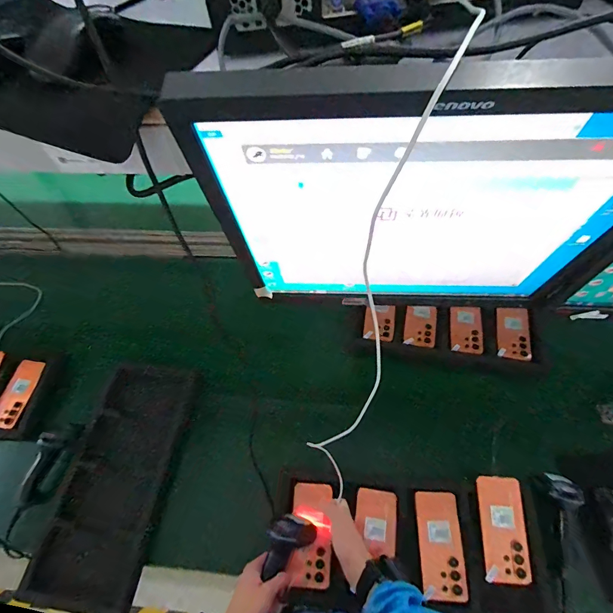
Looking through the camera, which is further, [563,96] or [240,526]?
[240,526]

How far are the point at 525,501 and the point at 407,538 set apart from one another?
0.775ft

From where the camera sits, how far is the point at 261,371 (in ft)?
2.97

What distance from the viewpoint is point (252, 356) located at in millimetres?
915

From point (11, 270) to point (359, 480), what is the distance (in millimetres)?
1051

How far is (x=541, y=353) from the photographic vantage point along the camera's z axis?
2.843ft

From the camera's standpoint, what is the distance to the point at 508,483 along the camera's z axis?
0.68 m

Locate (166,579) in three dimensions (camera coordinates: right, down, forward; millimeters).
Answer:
(-477, 932, 1206)

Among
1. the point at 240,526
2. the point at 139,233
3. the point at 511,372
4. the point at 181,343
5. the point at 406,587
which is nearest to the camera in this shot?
the point at 406,587

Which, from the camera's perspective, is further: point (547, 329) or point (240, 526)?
point (547, 329)

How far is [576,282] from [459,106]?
0.992 feet

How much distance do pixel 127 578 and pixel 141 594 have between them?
680mm

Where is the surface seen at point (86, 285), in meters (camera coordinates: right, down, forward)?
(-0.670, -0.063, 1.103)

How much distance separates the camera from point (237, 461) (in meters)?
0.82

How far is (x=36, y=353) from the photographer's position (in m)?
0.98

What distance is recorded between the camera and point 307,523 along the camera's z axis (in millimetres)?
633

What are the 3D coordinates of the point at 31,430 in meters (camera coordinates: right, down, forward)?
(-0.669, 0.304, 0.879)

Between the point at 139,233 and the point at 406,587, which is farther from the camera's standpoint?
the point at 139,233

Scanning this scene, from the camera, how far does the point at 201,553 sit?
2.356ft

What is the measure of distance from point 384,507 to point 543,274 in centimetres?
52.5

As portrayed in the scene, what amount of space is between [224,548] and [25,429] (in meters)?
0.58

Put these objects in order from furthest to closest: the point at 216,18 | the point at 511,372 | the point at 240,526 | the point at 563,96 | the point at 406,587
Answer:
1. the point at 511,372
2. the point at 240,526
3. the point at 406,587
4. the point at 216,18
5. the point at 563,96

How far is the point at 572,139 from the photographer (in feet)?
0.77
